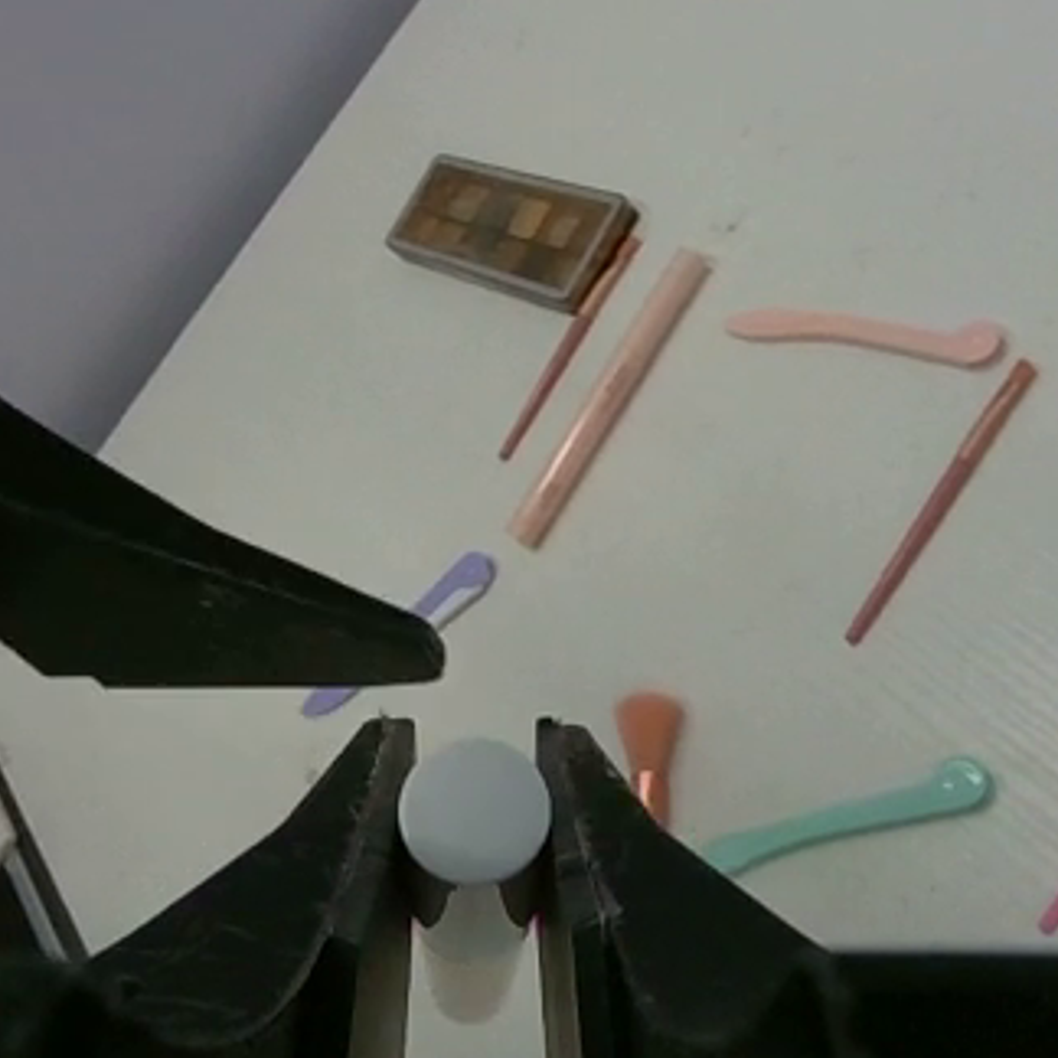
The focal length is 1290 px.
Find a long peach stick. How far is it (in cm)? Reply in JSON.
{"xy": [609, 393], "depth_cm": 49.7}
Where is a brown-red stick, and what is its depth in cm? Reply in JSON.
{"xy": [942, 497], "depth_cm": 39.9}
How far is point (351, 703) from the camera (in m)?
0.528
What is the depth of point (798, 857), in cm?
38.9
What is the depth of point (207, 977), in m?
0.075
